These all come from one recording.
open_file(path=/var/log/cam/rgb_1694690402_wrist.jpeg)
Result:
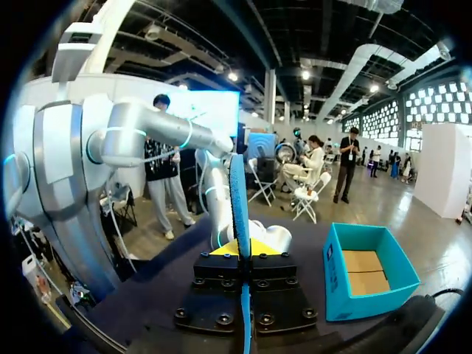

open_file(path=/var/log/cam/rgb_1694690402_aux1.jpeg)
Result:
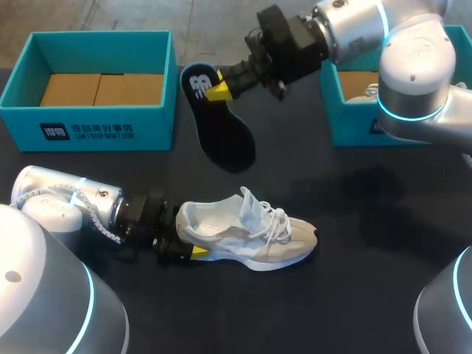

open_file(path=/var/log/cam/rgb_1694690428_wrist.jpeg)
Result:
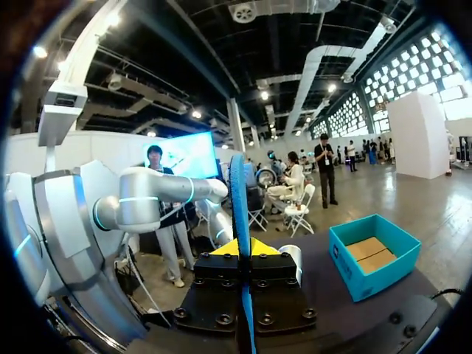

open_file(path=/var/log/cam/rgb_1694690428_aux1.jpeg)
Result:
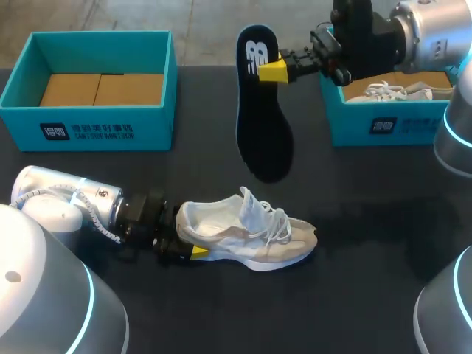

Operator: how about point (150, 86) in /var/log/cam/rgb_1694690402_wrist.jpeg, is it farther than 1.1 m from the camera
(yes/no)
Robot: Yes.
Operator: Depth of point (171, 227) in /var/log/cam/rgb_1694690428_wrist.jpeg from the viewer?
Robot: Point (171, 227) in /var/log/cam/rgb_1694690428_wrist.jpeg is at a depth of 1.65 m.
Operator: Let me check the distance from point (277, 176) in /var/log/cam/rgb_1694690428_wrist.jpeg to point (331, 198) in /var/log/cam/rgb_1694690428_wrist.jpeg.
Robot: Taking depth into account, point (277, 176) in /var/log/cam/rgb_1694690428_wrist.jpeg and point (331, 198) in /var/log/cam/rgb_1694690428_wrist.jpeg are 1.48 m apart.
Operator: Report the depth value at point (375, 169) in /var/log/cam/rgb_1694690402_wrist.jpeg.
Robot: Point (375, 169) in /var/log/cam/rgb_1694690402_wrist.jpeg lies at roughly 5.11 m from the camera.
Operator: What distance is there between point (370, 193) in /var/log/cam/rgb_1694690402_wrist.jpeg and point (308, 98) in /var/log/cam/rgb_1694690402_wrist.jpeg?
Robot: The distance of point (370, 193) in /var/log/cam/rgb_1694690402_wrist.jpeg from point (308, 98) in /var/log/cam/rgb_1694690402_wrist.jpeg is about 4.80 m.
